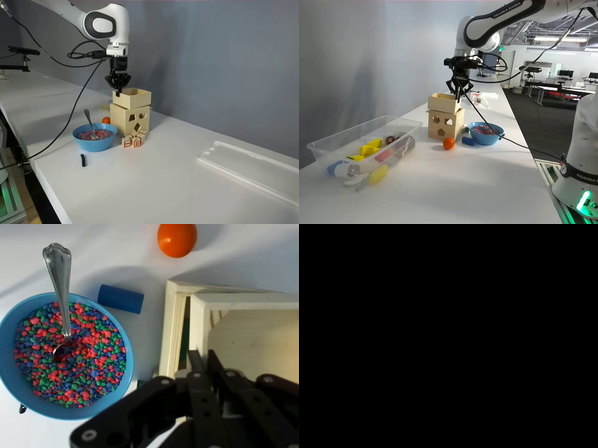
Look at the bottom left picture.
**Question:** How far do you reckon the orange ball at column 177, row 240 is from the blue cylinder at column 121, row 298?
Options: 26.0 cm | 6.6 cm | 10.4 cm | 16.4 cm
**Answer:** 10.4 cm

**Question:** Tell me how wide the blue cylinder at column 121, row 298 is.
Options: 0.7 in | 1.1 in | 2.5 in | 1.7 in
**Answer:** 1.1 in

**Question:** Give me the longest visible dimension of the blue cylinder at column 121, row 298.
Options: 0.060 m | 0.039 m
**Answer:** 0.060 m

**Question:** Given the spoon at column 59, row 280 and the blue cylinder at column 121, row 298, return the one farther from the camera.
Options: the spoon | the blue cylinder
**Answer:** the blue cylinder

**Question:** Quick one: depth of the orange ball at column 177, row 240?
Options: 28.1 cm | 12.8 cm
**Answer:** 28.1 cm

